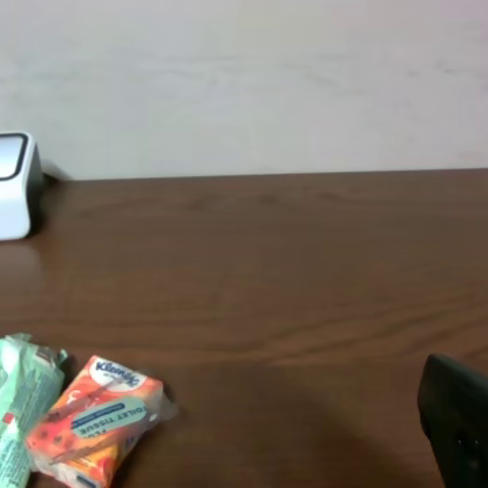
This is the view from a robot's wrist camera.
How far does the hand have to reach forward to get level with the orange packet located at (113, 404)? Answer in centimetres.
11.6 cm
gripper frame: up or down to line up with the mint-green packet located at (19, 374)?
down
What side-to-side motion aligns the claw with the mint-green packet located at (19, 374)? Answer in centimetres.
left 10.4 cm
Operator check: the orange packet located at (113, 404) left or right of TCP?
left
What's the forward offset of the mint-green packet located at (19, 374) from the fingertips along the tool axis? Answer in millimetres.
138 mm
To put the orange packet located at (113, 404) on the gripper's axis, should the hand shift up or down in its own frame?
down
